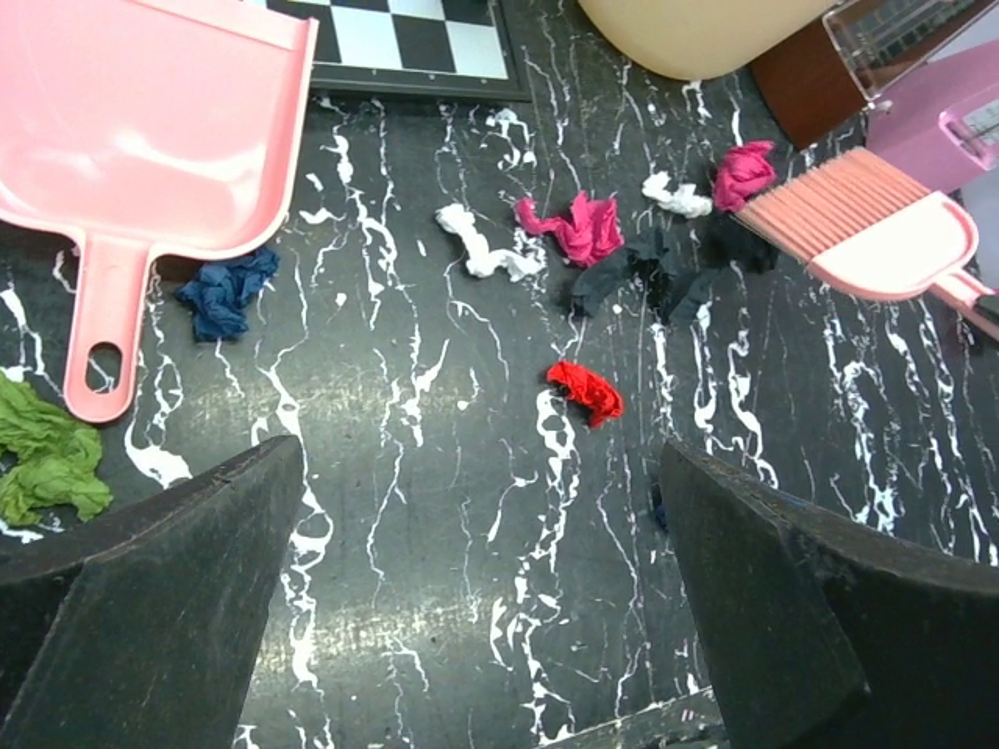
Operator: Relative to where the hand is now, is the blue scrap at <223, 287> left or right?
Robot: Left.
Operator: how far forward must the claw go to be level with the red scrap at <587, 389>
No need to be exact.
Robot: 16 centimetres.
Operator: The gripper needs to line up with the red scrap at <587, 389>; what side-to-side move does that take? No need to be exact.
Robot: Right by 6 centimetres.
